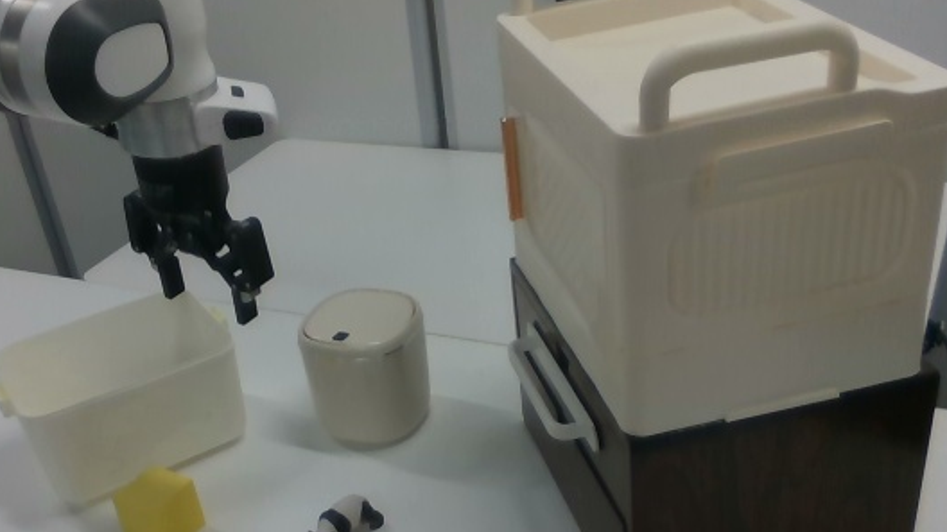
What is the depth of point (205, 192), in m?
0.909
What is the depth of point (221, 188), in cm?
92.4
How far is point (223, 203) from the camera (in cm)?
93.0
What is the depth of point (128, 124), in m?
0.865
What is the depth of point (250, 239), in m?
0.923
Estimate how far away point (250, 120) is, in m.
0.881
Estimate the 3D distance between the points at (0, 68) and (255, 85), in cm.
22.1
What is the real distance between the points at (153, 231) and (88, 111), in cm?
24.8
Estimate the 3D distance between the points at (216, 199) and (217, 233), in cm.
2.9
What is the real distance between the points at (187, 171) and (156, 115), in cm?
5.5
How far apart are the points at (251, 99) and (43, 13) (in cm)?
18.9
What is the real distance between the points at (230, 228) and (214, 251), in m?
0.036
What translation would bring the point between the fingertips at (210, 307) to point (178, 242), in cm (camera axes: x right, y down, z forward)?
-2.1, -5.4, -4.5
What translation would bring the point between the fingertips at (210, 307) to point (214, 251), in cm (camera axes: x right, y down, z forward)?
1.4, -4.4, -6.0
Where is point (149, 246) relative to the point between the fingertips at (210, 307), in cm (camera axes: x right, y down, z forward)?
-5.5, -5.6, -0.6
